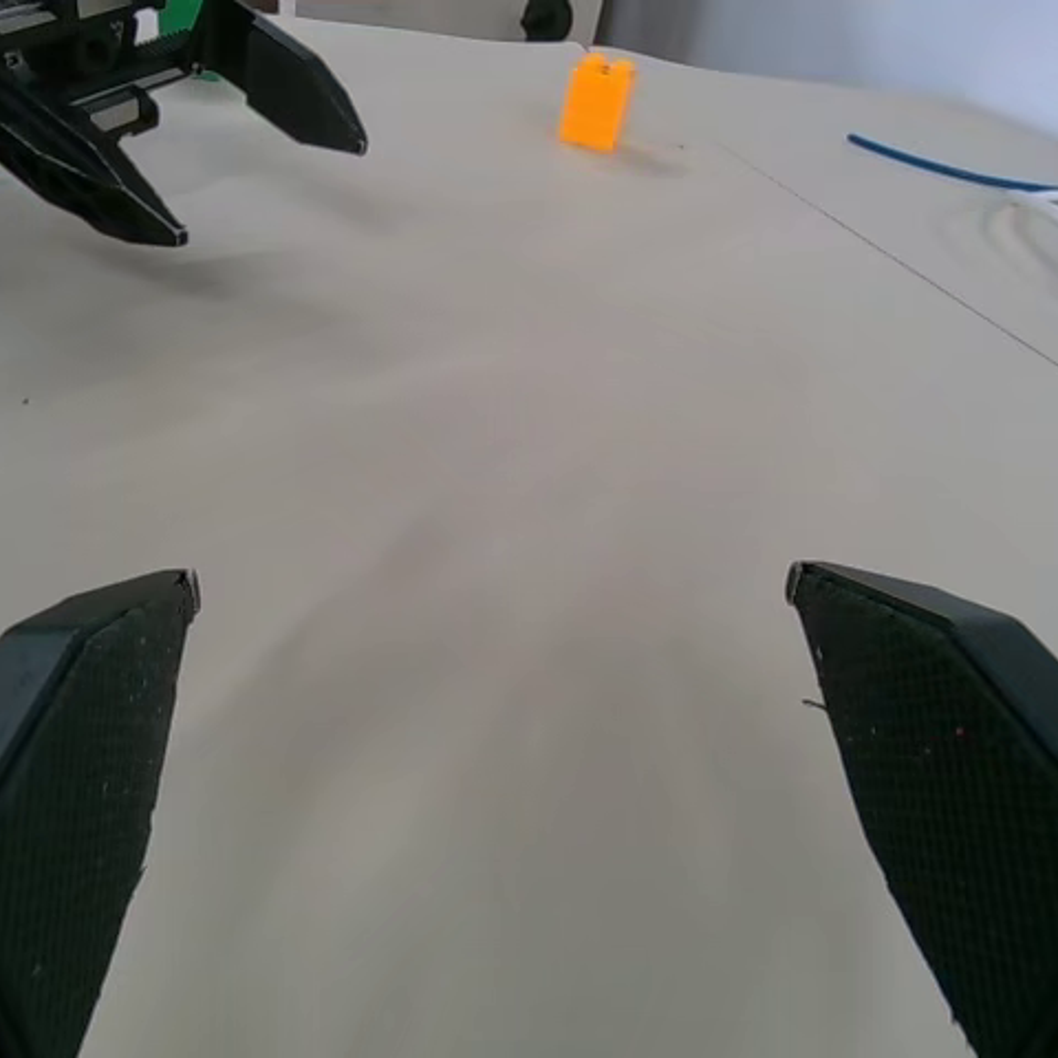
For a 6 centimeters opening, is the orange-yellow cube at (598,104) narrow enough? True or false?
True
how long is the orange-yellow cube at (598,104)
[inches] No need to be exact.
Roughly 2 inches.
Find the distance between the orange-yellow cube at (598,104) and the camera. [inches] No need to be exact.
Approximately 19 inches.
